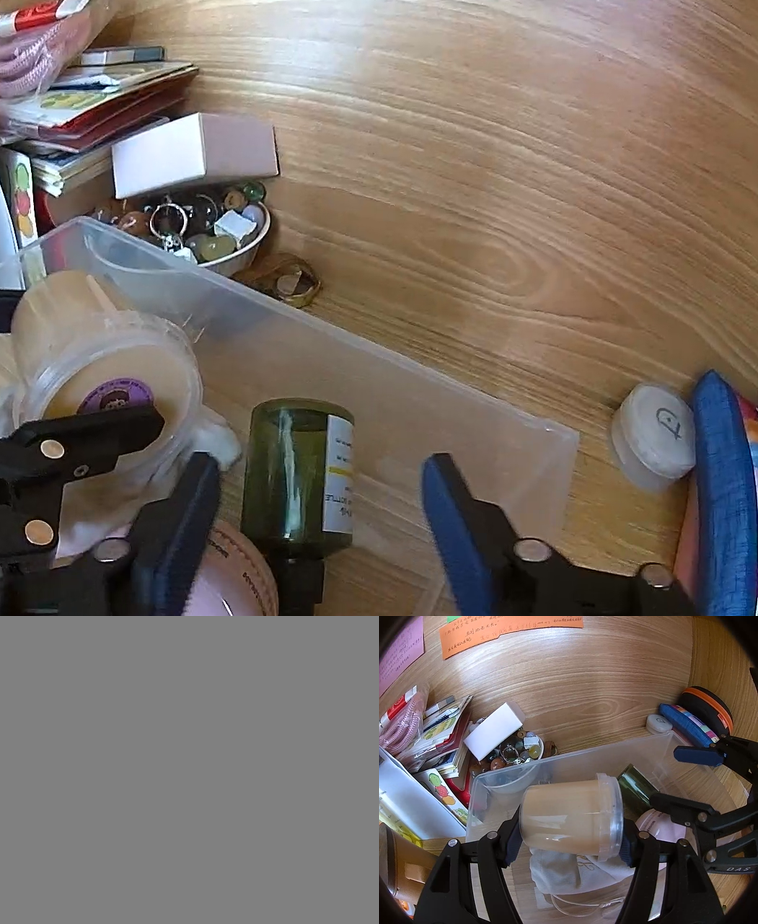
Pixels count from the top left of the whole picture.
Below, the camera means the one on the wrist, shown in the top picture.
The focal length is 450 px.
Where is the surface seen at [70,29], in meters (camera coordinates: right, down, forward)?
(-0.175, -0.177, 0.182)

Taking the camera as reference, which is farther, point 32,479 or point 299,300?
point 299,300

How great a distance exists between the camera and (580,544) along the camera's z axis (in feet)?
0.62

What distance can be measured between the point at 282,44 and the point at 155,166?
0.10 m

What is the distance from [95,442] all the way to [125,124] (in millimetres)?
197

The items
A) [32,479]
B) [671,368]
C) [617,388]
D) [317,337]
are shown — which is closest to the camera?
[32,479]

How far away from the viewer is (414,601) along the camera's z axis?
156mm

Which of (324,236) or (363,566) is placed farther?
(324,236)

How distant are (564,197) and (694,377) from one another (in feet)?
0.49

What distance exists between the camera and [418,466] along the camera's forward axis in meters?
0.18

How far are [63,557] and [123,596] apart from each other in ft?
0.25

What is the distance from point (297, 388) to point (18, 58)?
10.12 inches

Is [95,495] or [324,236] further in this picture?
[324,236]

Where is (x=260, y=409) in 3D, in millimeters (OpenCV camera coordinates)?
(-44, 38, 159)

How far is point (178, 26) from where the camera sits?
233mm

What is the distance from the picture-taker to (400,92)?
0.736 ft

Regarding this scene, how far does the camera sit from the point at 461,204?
0.25 meters

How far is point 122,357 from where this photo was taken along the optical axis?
11.6cm

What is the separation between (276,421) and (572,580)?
11.5 cm

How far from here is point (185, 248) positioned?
8.62 inches

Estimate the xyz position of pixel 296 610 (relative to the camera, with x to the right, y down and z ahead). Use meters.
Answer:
(-0.025, 0.102, 0.124)

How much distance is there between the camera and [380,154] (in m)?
0.25

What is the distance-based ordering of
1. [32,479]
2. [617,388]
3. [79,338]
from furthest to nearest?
[617,388]
[79,338]
[32,479]
